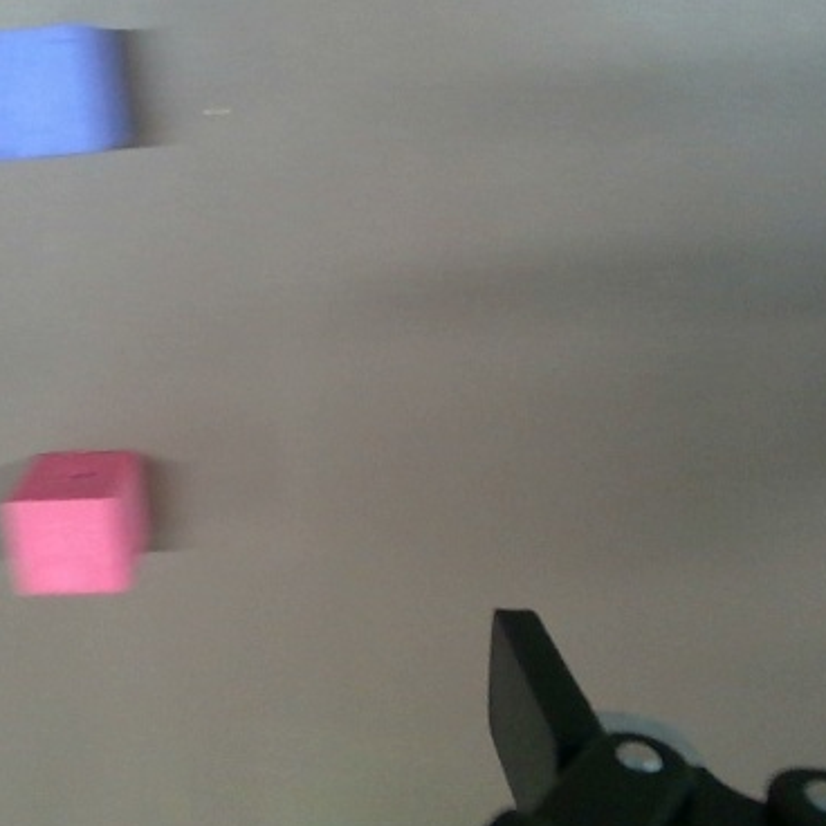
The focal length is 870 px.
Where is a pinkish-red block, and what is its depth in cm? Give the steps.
Location: (75, 515)
Opposite edges: (1, 522), (144, 522)
Apparent size = 144 - 1 = 143 px
Real size: about 8.3 cm
Distance from the camera = focal length * real size / apparent size = 870 * 8.3 / 143 = 50.5 cm
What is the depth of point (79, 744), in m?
0.595
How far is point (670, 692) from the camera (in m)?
0.568
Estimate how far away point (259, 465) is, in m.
0.527
